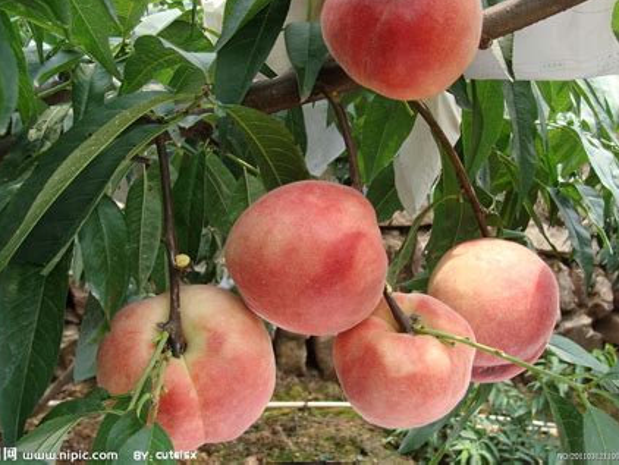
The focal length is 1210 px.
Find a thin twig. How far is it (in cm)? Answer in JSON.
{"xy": [172, 253], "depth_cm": 55.0}
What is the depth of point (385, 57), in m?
0.52
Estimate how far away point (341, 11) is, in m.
0.53
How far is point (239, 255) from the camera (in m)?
0.54
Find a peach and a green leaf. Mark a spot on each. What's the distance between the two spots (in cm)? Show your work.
Peach: pixel (203, 368), depth ≈ 52.9 cm
Green leaf: pixel (63, 172), depth ≈ 50.6 cm
Difference across the image ≈ 10.2 cm
Depth difference = 52.9 - 50.6 = 2.3 cm
Distance = √(difference across the image² + depth difference²) = √(10.2² + 2.3²) = 10.5 cm
